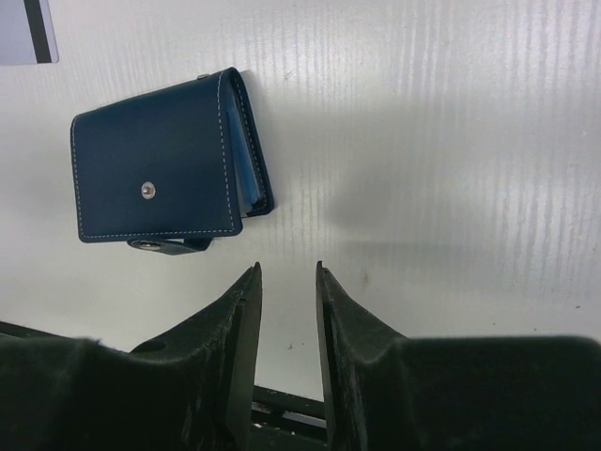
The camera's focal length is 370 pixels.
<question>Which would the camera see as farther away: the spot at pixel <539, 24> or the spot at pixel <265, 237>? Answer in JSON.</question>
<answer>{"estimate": "spot at pixel <265, 237>"}</answer>
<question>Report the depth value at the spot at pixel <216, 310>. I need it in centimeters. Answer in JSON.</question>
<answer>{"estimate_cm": 9.9}</answer>
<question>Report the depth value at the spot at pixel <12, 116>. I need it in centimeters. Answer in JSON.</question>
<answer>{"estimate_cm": 24.5}</answer>
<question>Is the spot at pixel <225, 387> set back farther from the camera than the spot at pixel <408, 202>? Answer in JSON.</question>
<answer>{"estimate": false}</answer>
